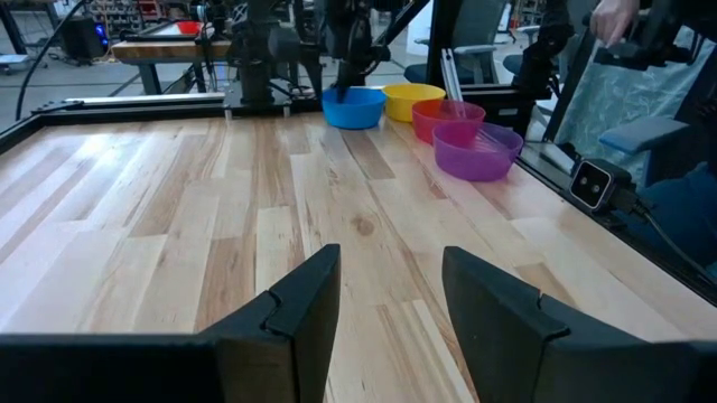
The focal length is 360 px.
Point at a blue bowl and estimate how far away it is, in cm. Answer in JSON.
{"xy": [354, 115], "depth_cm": 62.7}
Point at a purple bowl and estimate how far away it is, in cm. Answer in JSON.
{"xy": [486, 157], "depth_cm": 44.9}
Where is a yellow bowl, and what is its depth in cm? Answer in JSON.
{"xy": [399, 100], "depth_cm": 65.6}
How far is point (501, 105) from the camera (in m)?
0.716
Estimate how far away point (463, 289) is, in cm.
8.9
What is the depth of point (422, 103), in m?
0.605
